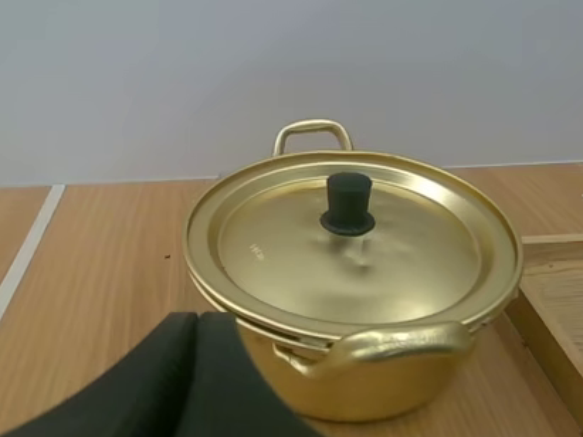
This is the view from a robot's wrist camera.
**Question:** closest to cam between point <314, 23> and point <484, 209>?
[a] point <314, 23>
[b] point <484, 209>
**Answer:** b

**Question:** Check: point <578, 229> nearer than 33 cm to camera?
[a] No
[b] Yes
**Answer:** a

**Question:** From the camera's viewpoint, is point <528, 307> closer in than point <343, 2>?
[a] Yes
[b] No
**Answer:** a

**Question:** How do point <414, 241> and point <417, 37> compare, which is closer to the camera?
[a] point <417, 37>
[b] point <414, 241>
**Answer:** b

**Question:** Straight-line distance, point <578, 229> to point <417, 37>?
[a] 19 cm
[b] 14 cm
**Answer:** a

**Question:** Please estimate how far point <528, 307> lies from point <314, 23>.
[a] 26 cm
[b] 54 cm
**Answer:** a

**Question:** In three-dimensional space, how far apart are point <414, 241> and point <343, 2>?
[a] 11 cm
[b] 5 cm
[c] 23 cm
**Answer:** c

